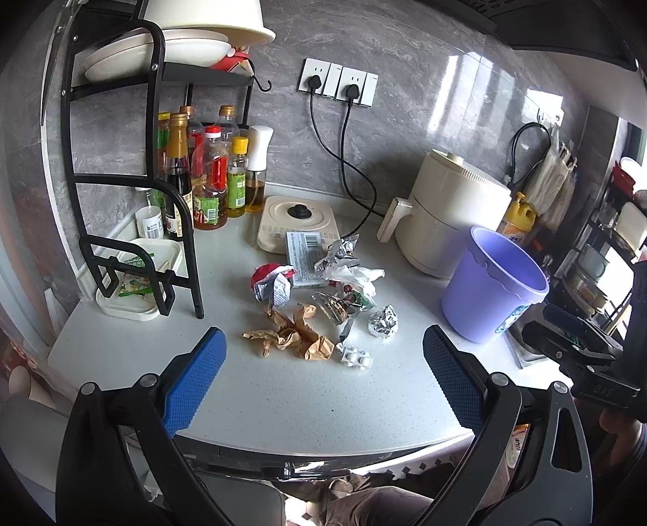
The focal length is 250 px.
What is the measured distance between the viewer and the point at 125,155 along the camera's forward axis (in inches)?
12.47

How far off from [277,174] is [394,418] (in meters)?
0.597

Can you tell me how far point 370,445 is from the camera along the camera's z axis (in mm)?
235

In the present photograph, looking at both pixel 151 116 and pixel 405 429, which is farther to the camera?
pixel 405 429

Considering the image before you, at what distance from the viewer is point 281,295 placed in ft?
1.193

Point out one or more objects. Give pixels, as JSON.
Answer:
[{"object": "black rack", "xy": [121, 174]}]

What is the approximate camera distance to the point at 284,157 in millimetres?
592

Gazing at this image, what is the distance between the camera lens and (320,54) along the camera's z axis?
432mm

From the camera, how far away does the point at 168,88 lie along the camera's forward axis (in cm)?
36.4

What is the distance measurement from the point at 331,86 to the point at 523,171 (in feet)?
2.202

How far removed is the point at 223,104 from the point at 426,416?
2.421ft

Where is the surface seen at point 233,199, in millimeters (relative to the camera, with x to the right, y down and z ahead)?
(-202, -136, 529)

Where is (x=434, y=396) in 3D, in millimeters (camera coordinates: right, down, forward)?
(164, 203, 301)

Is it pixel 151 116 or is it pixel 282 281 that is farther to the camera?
pixel 282 281

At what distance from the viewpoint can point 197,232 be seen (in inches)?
19.12

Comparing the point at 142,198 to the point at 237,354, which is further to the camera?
the point at 142,198

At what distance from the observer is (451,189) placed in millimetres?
428

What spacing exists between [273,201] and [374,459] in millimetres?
575
